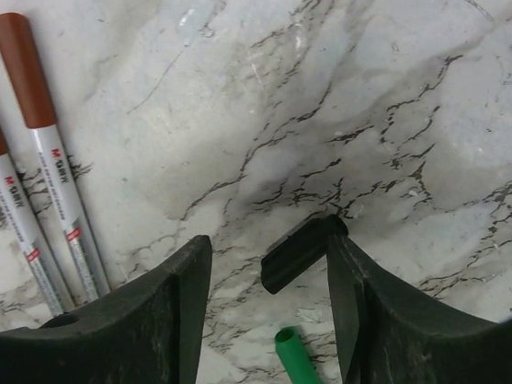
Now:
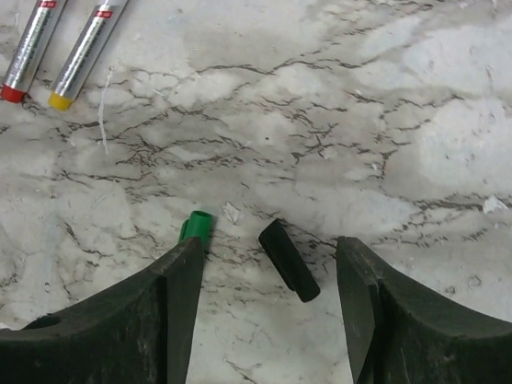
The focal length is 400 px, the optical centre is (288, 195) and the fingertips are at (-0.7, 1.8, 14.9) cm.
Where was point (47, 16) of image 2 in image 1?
[41, 262]
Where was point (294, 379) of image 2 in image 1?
out of view
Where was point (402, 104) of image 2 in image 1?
[394, 112]
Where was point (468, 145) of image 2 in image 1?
[505, 100]
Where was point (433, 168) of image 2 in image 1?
[480, 152]
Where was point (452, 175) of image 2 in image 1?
[510, 144]
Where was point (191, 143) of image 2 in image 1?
[227, 280]
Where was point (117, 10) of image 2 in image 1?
[81, 221]
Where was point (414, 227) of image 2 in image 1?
[503, 224]
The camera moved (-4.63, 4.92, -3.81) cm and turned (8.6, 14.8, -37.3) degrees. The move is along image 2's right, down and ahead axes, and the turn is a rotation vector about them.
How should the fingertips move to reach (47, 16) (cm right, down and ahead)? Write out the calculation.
In image 1: (41, 262)
Lens distortion: small
Corrected for the turn = (41, 262) rotated by (-8.6, -14.8, 37.3) degrees = (-137, 100)
Shift in x = -137 - 47 = -184 px
Pixels from centre = -137 - 288 = -425 px
Depth = (focal length * move right - pixels from centre * move ahead) / shift = (400 * (-4.63) - (-425) * (-3.81)) / (-184) = (-1852 - 1619.25) / (-184) = -3471.25 / (-184) = 18.9 cm
Right of the camera: about -11.6 cm
Down from the camera: about -8.6 cm
Offset = (right, down, depth) - fingertips = (-11.6, -8.6, 18.9) - (-0.7, 1.8, 14.9) = (-10.9, -10.4, 4.0) cm
Is that point where the fingertips would close? no
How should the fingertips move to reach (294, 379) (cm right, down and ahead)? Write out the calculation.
In image 1: out of view, so can't triangulate
Depth: about 20.7 cm
Right of the camera = (x - centre x) * depth / focal length = (294 - 288) * 20.7 / 400 = 0.3 cm
Down from the camera = (y - centre y) * depth / focal length = (379 - 195) * 20.7 / 400 = 9.5 cm
Offset = (right, down, depth) - fingertips = (0.3, 9.5, 20.7) - (-0.7, 1.8, 14.9) = (1.0, 7.7, 5.8) cm
Is that point where the fingertips would close? no
